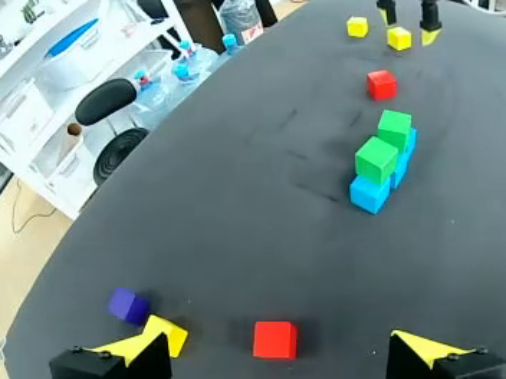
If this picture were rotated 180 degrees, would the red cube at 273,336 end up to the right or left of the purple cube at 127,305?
left
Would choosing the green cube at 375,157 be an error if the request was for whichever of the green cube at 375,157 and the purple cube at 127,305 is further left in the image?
yes
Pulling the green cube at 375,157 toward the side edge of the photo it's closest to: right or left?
right
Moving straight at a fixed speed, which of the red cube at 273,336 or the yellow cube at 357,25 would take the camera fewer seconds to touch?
the red cube
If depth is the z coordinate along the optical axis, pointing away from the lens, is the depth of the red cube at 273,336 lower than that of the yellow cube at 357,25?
yes
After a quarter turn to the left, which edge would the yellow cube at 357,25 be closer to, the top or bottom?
top
